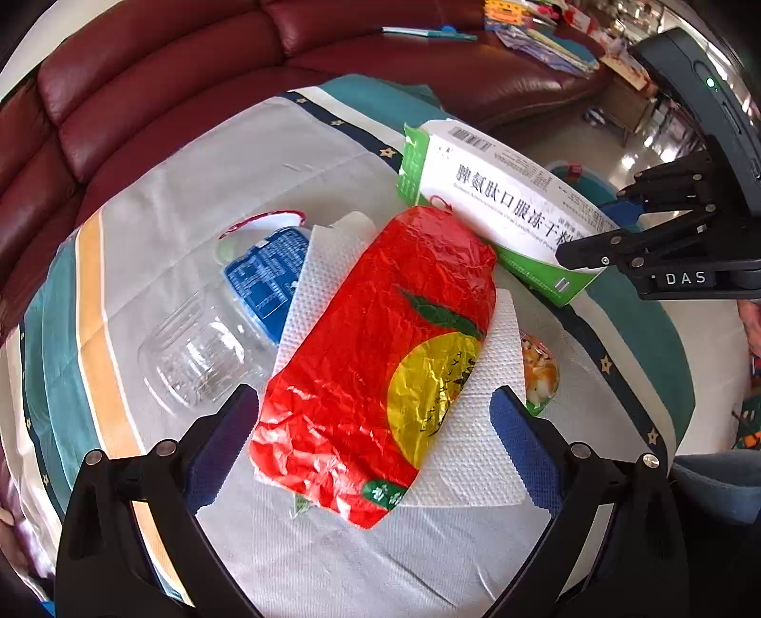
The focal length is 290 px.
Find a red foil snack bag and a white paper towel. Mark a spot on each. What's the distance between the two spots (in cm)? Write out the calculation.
Red foil snack bag: pixel (350, 417), depth ≈ 11.8 cm
White paper towel: pixel (469, 468), depth ≈ 11.7 cm
Difference in the image plane ≈ 6.2 cm
Depth difference = 11.8 − 11.7 = 0.1 cm
Distance = √(difference in the image plane² + depth difference²) = √(6.2² + 0.1²) = 6.2 cm
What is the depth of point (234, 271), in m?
0.14
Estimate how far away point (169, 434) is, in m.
0.16
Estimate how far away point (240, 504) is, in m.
0.14
